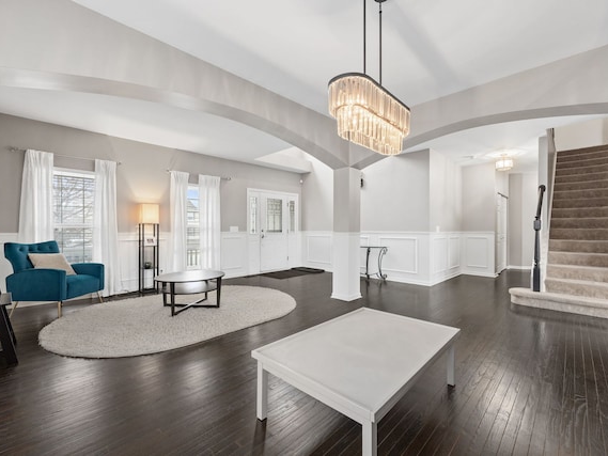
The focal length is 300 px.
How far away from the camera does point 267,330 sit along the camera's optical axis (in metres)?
3.26

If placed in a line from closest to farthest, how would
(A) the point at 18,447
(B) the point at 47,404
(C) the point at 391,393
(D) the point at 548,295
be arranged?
(C) the point at 391,393 → (A) the point at 18,447 → (B) the point at 47,404 → (D) the point at 548,295

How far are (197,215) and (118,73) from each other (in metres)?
4.08

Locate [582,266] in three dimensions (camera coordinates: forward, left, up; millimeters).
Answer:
(4255, -4152, -573)

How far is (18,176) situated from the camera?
14.0ft

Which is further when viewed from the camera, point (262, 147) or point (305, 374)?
point (262, 147)

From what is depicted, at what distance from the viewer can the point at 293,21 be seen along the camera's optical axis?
7.27ft

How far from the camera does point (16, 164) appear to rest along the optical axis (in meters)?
4.26

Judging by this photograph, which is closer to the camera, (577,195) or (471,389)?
(471,389)

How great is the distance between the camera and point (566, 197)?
5.33 m

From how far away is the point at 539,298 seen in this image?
13.1 feet

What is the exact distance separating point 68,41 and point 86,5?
284 mm

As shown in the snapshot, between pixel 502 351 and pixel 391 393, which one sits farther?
pixel 502 351

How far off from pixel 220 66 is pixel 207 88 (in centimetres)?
26

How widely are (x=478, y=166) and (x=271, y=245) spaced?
5.22m

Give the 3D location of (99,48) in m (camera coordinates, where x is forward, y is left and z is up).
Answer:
(2.16, 1.45, 1.28)

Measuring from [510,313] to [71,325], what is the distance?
5311 mm

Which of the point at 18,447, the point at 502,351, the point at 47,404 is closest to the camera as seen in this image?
the point at 18,447

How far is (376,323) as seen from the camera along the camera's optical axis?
2.23 meters

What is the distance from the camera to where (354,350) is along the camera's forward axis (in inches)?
69.4

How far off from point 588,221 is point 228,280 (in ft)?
21.7

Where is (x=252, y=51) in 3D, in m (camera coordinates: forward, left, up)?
(2.58, 0.44, 1.53)

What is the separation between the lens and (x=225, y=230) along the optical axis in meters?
6.63
